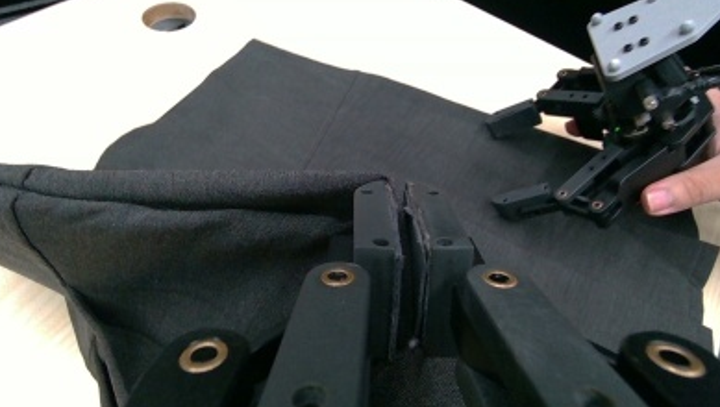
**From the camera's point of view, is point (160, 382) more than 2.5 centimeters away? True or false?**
true

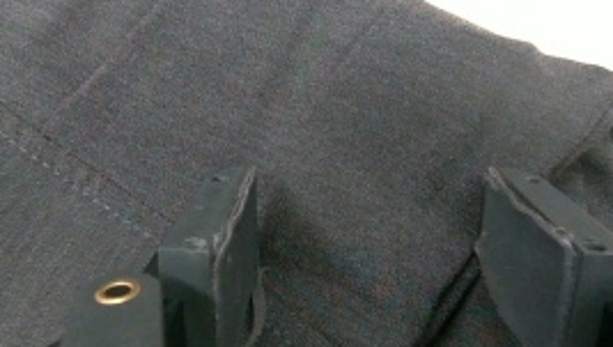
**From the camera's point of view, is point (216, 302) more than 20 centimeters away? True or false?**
false

